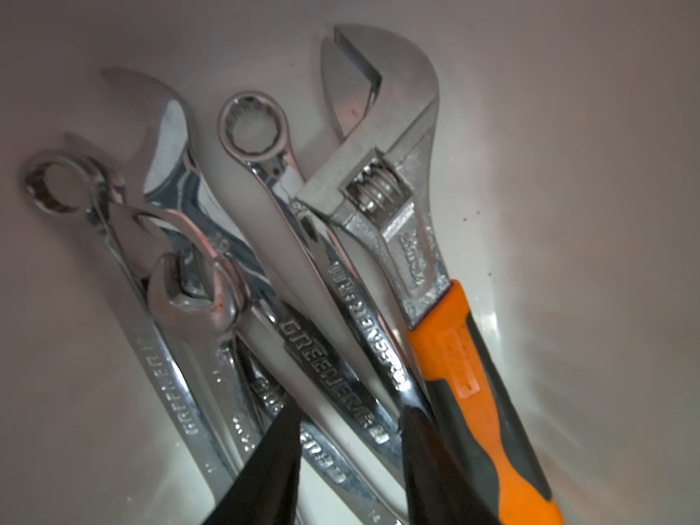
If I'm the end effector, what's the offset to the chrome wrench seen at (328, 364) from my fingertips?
Left: 0.8cm; up: 0.7cm; forward: 1.8cm
